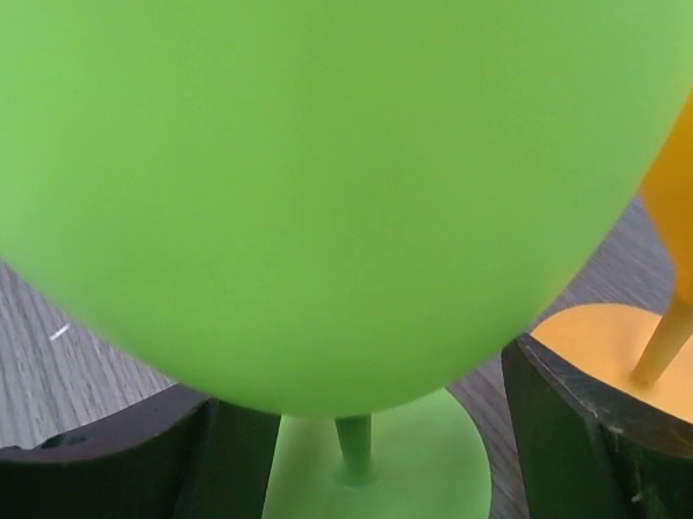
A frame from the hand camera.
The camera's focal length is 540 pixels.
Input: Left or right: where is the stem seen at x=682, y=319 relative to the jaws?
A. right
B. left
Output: A
